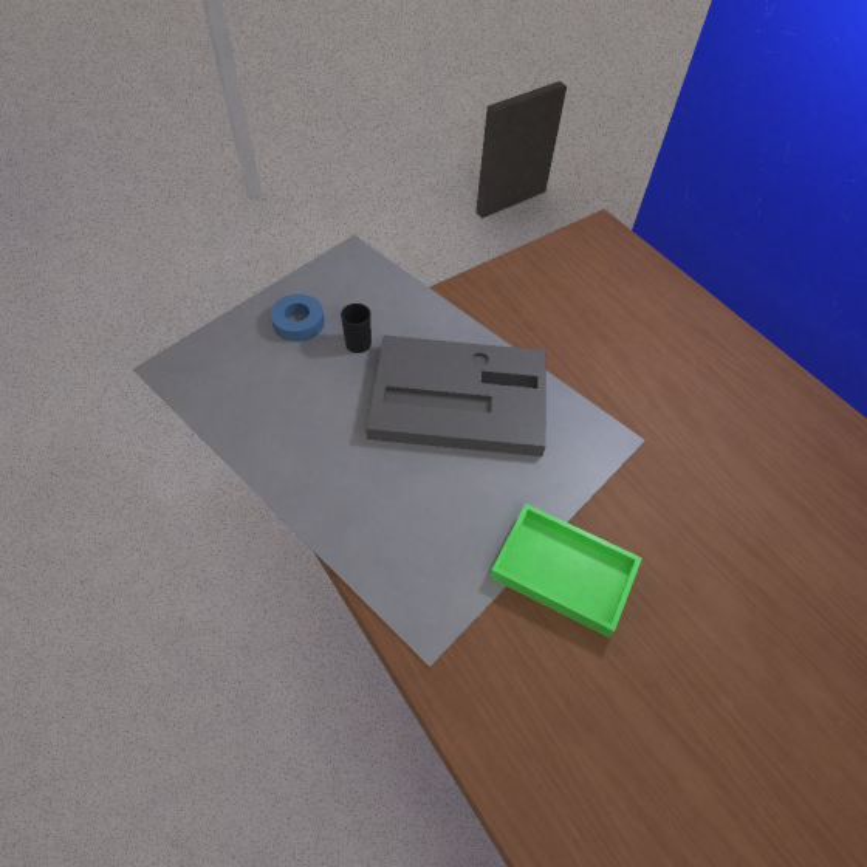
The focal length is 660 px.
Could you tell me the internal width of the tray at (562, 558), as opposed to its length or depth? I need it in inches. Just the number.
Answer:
2.9
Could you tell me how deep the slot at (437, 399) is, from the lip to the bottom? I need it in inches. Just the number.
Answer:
0.3
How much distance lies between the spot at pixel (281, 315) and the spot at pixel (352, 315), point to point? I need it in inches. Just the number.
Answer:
3.7
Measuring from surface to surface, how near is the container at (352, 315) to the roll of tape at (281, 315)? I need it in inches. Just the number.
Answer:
1.4
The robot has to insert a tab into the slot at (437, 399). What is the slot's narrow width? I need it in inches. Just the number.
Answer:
1.0
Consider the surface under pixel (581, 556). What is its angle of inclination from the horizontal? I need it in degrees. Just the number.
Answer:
0
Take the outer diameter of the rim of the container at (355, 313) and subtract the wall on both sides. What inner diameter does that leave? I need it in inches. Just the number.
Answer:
1.3
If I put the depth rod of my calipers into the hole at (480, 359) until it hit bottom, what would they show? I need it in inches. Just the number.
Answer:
0.2
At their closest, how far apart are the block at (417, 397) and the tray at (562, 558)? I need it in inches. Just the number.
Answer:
2.9
